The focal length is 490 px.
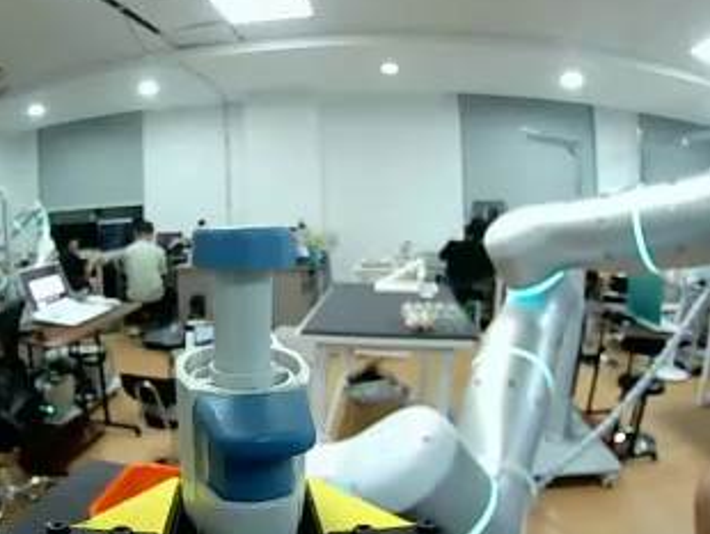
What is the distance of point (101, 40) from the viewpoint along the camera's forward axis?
9.983ft

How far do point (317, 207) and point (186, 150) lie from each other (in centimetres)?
165.9

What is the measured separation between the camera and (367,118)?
203.11 inches

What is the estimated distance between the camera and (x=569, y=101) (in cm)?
519.6

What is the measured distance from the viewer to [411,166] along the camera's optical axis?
17.137 feet

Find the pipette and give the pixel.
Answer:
(243, 461)

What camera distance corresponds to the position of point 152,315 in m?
4.408

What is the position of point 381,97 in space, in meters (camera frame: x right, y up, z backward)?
(0.350, 1.849, -5.140)

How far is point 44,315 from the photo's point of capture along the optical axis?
75.55 inches

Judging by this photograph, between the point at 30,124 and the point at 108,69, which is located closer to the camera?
the point at 108,69

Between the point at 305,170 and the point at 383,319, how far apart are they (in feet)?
11.124

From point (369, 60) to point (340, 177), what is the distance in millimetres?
1480

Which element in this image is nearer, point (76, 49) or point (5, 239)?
point (5, 239)

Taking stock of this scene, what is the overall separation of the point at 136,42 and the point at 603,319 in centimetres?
374.2

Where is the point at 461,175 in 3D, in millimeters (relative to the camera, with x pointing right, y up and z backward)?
(1205, 1006, -5266)

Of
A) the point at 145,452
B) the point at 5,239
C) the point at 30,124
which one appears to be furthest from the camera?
the point at 30,124

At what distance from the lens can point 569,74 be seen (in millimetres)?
4135

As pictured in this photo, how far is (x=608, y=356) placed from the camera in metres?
4.111
